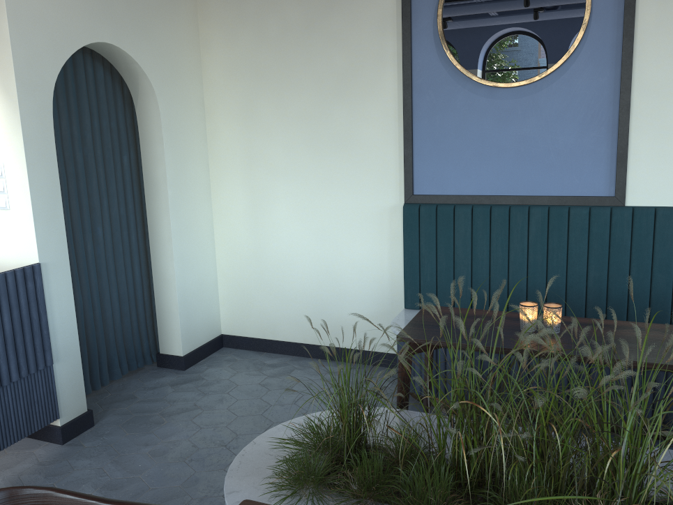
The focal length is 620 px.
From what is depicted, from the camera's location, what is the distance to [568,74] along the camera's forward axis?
352 centimetres

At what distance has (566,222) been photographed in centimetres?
361

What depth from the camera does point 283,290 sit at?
4.53 metres

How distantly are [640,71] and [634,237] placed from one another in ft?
2.99

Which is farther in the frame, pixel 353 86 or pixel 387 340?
pixel 387 340

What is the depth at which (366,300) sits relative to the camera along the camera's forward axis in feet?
14.1

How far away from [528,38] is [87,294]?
3.10 metres

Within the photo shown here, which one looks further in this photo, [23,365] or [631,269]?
[631,269]

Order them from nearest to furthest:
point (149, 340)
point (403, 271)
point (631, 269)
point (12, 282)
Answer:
point (12, 282) < point (631, 269) < point (403, 271) < point (149, 340)

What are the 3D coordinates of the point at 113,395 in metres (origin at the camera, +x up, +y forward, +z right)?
(-0.93, 4.00, -1.45)

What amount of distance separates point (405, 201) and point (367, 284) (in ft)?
2.11

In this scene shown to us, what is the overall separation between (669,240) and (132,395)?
11.0 ft

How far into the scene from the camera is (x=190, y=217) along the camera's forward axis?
4392mm

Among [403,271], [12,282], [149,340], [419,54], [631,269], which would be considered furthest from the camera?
[149,340]

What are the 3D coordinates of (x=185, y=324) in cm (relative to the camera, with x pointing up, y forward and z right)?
(-51, 439, -107)

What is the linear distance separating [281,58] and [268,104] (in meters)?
0.32

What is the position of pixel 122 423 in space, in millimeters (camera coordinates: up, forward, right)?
(-998, 3620, -1254)

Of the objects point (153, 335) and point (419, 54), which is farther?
point (153, 335)

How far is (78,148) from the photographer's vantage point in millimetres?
3817

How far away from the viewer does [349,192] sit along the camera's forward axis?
418cm

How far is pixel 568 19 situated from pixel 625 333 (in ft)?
6.05

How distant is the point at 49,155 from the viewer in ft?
10.6

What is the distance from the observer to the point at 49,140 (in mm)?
3226
